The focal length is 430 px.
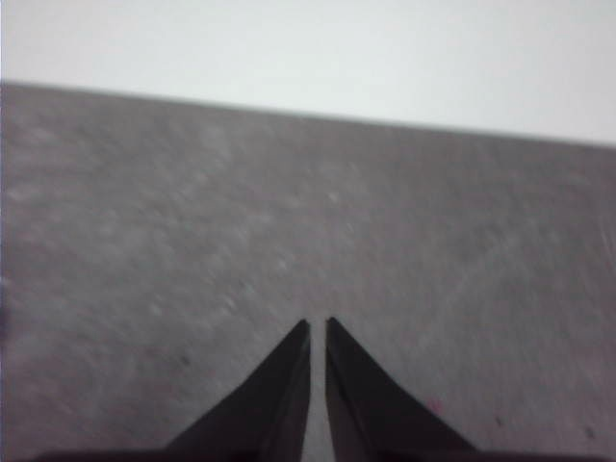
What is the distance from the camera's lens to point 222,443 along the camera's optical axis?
0.068m

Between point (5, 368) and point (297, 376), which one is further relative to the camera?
point (5, 368)

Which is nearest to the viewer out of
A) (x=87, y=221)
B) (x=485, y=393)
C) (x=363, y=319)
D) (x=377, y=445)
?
(x=377, y=445)

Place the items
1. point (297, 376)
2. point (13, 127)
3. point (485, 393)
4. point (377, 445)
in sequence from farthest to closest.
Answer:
point (13, 127)
point (485, 393)
point (297, 376)
point (377, 445)

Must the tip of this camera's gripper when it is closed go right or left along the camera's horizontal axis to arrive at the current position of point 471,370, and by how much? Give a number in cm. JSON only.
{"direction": "right", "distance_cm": 10.3}

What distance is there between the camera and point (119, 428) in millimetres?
240

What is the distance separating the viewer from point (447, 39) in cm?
62.0

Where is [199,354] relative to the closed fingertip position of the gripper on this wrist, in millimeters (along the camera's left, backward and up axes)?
(77, -162, -52)

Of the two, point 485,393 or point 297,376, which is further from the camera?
point 485,393

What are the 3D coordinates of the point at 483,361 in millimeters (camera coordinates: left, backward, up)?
(-115, -298, -90)

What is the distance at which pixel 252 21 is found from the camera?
644 mm

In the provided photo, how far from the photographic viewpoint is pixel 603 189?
54.2 centimetres

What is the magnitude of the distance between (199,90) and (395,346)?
568 millimetres

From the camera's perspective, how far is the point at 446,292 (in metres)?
0.356

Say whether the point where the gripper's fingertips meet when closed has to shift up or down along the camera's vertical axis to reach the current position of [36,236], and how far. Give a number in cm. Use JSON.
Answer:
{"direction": "up", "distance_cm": 2.4}

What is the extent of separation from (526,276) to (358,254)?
14.8 cm

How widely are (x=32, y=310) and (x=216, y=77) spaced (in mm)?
493

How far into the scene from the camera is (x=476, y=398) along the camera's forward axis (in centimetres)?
27.2

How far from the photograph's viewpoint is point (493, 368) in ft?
0.965

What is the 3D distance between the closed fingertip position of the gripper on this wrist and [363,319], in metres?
0.207

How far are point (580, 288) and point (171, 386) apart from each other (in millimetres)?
336

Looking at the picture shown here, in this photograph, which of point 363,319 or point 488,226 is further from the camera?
point 488,226

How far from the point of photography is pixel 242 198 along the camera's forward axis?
46.1cm

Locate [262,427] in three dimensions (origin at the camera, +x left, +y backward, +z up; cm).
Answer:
(0.9, -7.2, -3.3)

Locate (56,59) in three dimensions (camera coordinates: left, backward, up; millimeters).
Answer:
(427, -716, 281)

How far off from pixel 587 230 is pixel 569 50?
0.300m

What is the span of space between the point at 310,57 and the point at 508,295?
0.466 m
